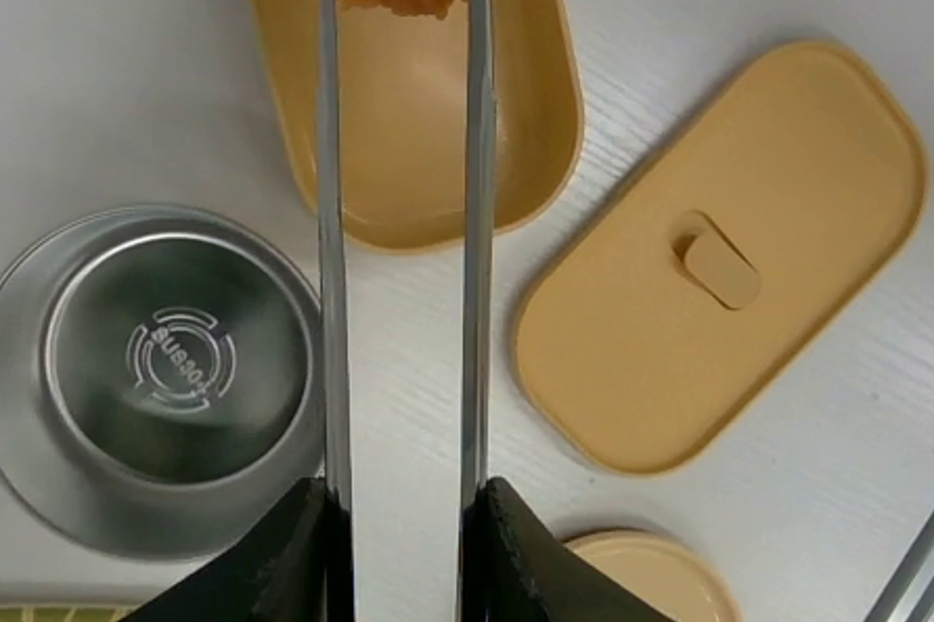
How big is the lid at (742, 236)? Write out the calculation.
Actual size ≈ 18.8 cm
Edge pixels: (557, 424), (885, 92)
Size in the image = √((885 - 557)² + (424 - 92)²) = 467 px
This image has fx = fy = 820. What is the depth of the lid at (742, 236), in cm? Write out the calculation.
Depth = focal length · actual size / size in the image = 820 · 18.8 / 467 = 33.0 cm
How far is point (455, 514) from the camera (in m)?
0.34
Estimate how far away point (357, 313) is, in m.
0.32
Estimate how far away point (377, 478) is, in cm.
33.4
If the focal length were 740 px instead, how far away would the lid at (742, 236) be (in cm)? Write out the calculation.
Depth = focal length · actual size / size in the image = 740 · 18.8 / 467 = 29.8 cm
